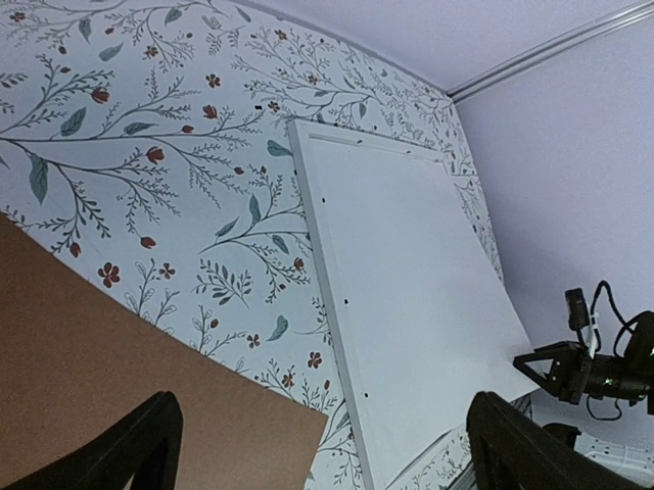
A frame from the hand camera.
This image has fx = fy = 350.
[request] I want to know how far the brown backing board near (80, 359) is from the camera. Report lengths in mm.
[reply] 186 millimetres
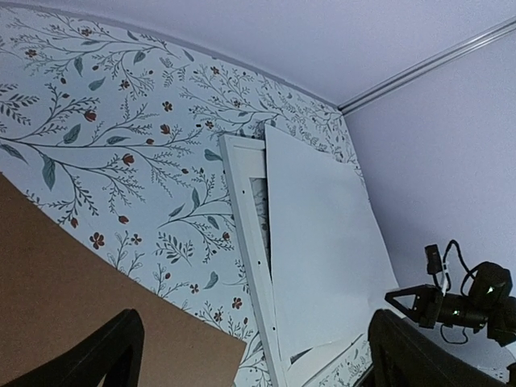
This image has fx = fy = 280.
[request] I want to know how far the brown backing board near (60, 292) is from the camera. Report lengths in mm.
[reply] 208 millimetres
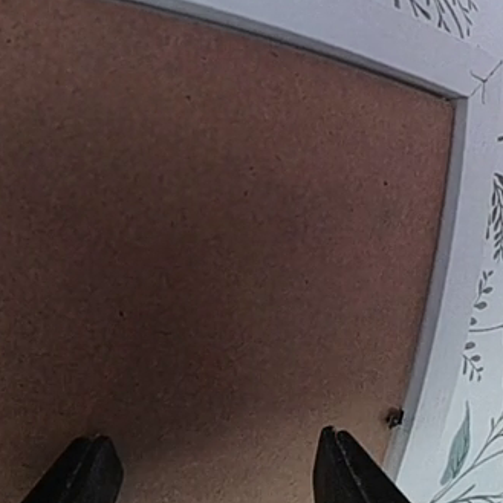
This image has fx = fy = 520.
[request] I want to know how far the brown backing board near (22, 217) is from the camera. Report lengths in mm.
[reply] 90 millimetres
